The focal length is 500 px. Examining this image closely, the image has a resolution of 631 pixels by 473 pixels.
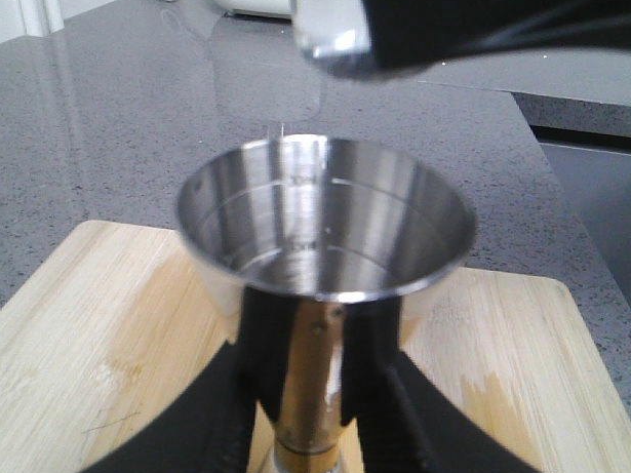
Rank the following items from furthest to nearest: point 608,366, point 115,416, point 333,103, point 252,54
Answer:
point 252,54
point 333,103
point 608,366
point 115,416

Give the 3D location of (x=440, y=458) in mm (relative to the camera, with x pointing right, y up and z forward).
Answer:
(16, -29, 68)

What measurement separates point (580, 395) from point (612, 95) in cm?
56.9

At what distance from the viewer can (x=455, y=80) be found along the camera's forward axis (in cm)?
66.1

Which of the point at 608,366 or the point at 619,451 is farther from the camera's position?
the point at 608,366

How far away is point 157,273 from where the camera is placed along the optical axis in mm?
263

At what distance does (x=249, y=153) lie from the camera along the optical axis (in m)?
0.095

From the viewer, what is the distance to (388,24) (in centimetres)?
11.3

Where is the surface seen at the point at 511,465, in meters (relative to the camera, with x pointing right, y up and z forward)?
(0.025, -0.030, 0.067)

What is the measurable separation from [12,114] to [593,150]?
67.1 cm

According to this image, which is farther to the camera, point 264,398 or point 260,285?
point 264,398

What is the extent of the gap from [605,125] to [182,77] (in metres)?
0.530

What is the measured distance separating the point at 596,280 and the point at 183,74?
1.563 feet

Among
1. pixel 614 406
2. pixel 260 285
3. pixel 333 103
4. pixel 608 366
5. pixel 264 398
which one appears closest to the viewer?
pixel 260 285

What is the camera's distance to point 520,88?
2.133 feet

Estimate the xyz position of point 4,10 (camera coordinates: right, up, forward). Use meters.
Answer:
(-0.374, 0.272, 0.602)

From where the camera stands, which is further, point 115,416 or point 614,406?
point 614,406

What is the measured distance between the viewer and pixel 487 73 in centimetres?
70.2

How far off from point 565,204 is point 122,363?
1.126 ft

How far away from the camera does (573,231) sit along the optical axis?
0.368 m

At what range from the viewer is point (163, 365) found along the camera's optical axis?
8.48 inches

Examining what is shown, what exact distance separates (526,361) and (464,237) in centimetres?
18.2

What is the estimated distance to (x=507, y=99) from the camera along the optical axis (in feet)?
2.017
